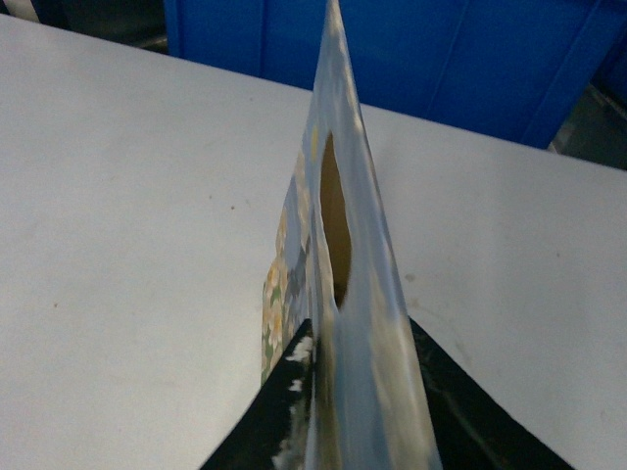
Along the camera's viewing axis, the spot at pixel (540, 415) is 19.9 cm out.
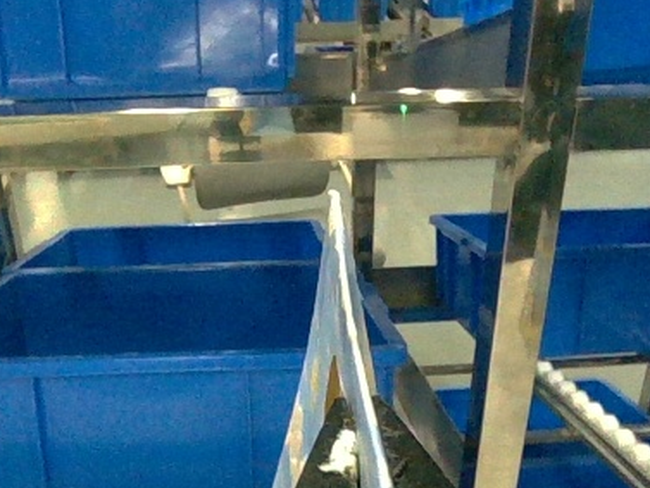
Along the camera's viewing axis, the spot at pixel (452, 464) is 69.9 cm out.
